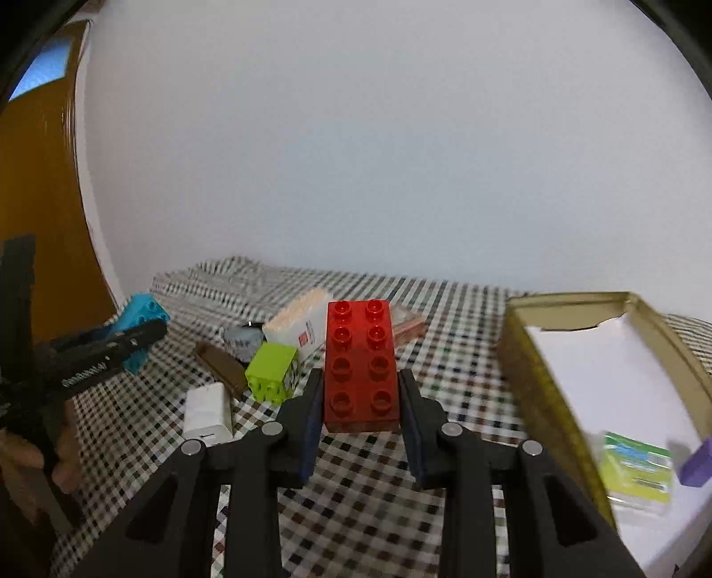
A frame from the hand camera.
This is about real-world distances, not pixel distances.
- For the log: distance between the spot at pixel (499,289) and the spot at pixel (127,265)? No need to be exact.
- approx 117 cm
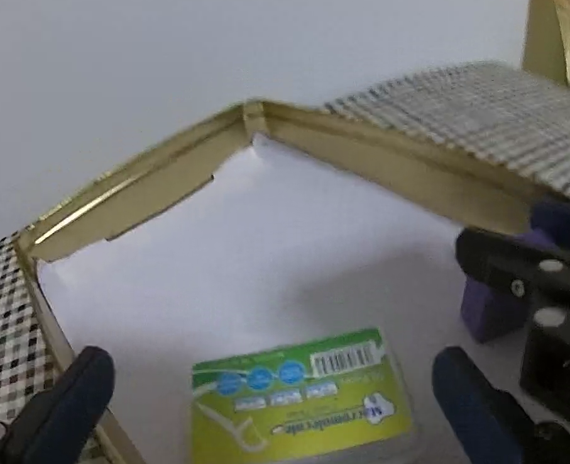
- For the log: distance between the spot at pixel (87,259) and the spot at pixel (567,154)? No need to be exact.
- approx 41 cm
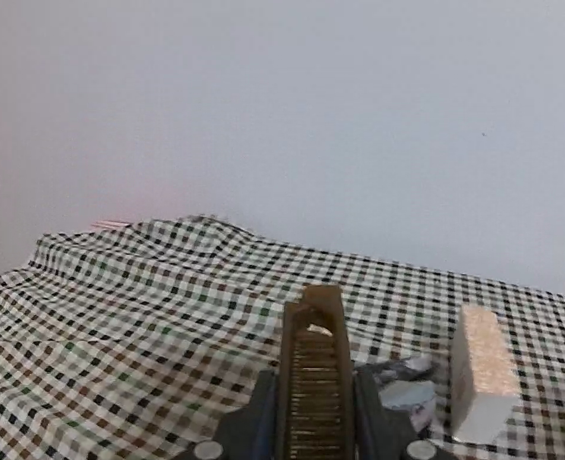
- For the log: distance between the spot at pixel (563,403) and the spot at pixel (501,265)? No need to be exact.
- approx 20 cm
